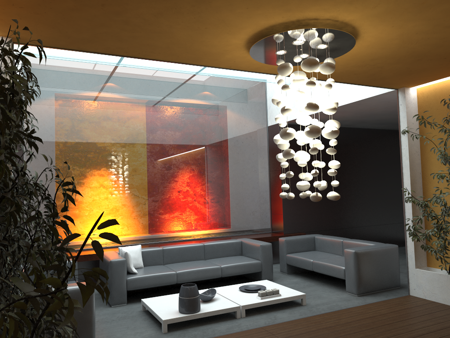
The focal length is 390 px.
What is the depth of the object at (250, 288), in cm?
563.2
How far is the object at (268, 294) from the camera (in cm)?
522.7
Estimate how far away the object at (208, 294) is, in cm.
515.6
